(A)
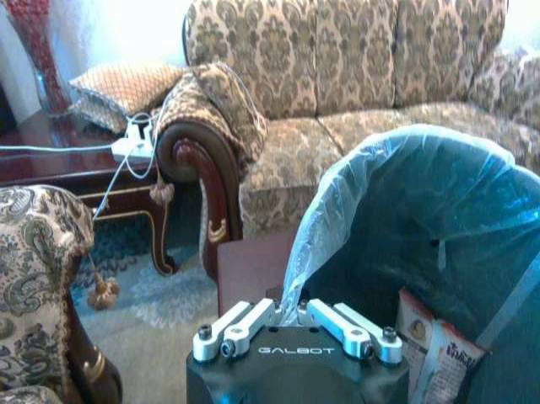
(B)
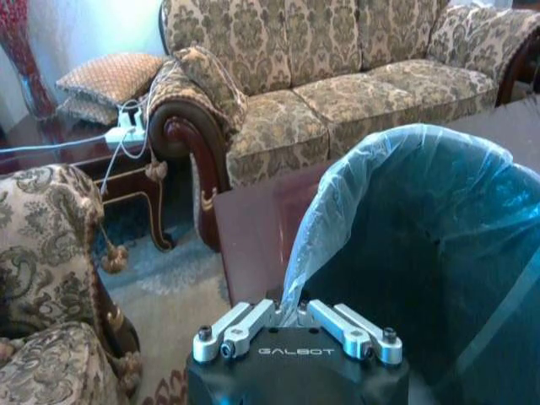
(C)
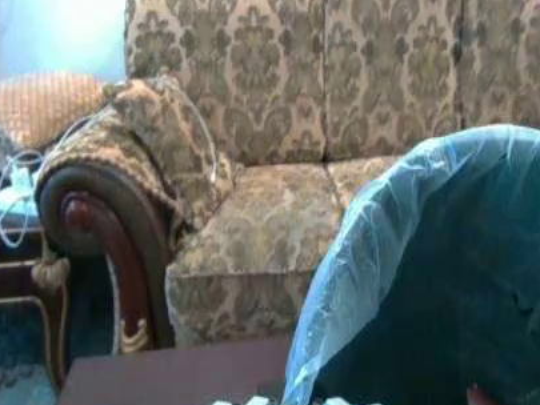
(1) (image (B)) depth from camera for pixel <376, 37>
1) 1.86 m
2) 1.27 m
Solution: 1) 1.86 m
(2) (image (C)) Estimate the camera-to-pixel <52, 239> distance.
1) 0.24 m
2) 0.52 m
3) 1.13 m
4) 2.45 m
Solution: 3) 1.13 m
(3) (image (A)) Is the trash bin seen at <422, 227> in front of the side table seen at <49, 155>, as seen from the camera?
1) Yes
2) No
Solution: 1) Yes
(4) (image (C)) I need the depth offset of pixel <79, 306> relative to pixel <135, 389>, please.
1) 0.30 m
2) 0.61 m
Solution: 2) 0.61 m
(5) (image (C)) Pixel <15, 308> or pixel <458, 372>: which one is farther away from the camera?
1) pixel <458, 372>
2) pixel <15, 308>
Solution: 2) pixel <15, 308>
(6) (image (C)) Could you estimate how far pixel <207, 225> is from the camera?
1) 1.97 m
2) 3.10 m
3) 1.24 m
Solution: 3) 1.24 m
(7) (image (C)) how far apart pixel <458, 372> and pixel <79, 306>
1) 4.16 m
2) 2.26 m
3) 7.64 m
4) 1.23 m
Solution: 4) 1.23 m
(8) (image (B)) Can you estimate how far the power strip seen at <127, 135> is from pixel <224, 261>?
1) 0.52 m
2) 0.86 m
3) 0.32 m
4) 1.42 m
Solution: 2) 0.86 m
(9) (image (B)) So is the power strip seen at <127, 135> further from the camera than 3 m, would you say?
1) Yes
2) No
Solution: 2) No
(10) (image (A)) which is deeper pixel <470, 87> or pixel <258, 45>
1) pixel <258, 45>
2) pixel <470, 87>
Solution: 2) pixel <470, 87>
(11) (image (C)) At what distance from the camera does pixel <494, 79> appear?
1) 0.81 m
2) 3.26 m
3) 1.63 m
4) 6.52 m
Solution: 3) 1.63 m
